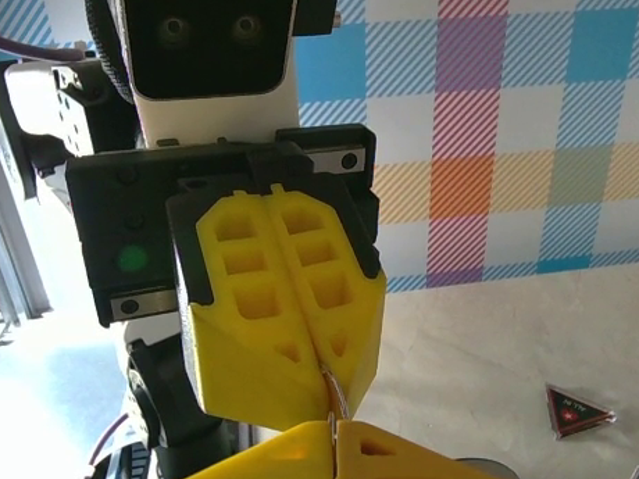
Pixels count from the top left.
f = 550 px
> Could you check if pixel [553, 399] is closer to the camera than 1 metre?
yes
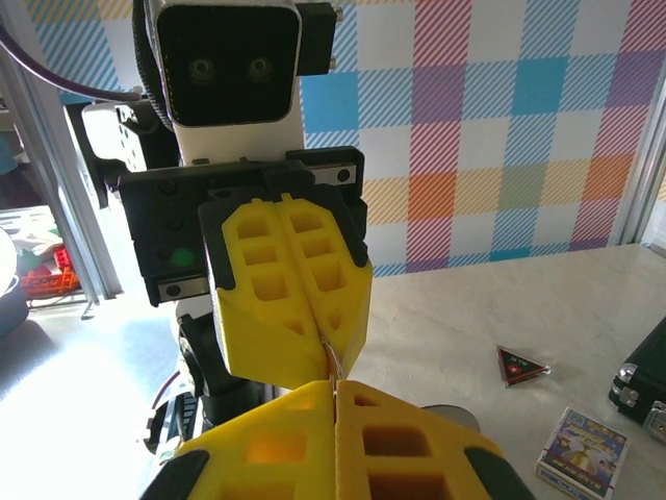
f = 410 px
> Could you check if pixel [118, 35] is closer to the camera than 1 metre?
yes
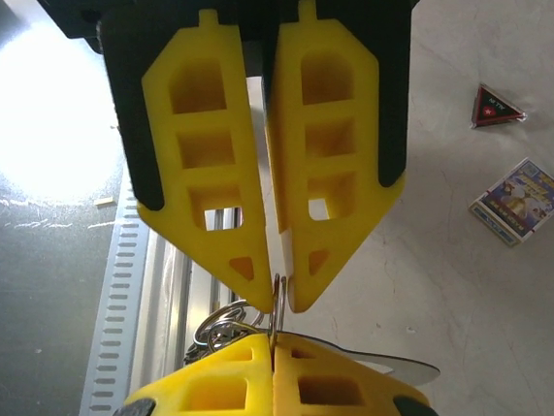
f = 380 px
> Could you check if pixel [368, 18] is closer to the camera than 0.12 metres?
yes
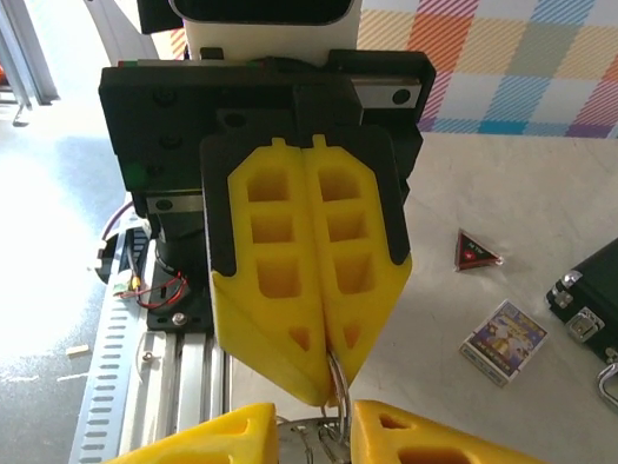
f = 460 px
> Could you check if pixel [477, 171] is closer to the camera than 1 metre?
yes
